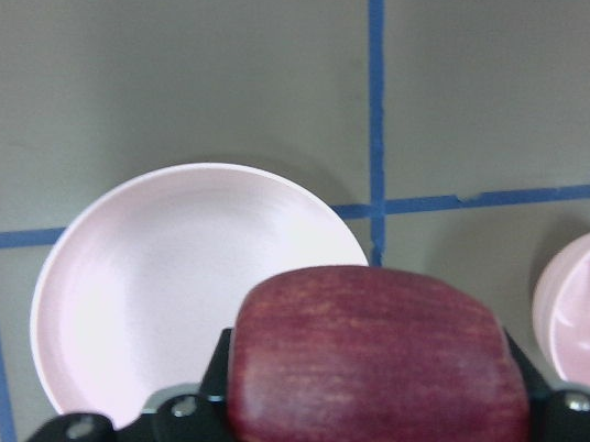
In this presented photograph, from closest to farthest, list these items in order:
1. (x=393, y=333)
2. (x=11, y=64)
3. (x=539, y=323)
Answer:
(x=393, y=333) < (x=11, y=64) < (x=539, y=323)

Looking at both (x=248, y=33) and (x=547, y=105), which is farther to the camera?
(x=547, y=105)

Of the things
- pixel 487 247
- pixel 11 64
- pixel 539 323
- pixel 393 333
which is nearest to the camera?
pixel 393 333

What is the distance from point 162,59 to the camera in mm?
305

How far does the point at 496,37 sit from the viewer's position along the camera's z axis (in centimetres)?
32.2

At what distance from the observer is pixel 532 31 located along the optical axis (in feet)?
1.062

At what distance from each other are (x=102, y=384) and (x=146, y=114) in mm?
166

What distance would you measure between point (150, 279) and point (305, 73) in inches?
6.21

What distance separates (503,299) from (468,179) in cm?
9.1

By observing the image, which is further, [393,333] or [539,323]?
[539,323]

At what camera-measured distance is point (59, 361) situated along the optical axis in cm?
30.8

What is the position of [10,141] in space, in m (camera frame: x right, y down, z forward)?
(-0.162, -0.046, 0.304)

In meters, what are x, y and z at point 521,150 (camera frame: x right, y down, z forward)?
(0.151, -0.047, 0.336)

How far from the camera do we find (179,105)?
1.017ft

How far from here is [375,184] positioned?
1.082 feet

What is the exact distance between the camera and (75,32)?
0.298 m

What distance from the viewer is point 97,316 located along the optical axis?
31.7 centimetres

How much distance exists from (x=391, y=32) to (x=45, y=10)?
19.8cm

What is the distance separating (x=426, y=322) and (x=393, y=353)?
0.047 feet

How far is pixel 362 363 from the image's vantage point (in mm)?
113

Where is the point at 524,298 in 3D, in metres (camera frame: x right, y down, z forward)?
(0.163, 0.055, 0.356)

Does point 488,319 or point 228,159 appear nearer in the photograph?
point 488,319

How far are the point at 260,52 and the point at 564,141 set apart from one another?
0.687ft
